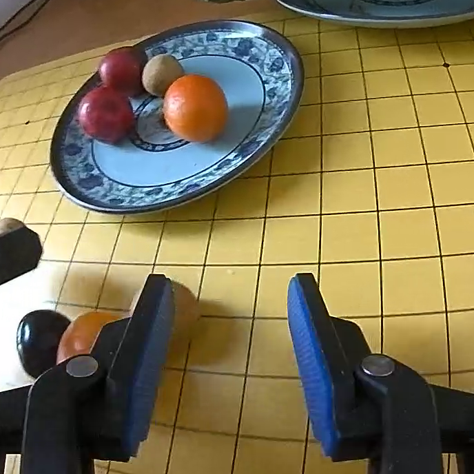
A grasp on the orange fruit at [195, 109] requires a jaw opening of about 31 millimetres.
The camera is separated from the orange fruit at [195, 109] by 194 millimetres.
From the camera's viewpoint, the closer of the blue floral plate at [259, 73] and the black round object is the black round object.
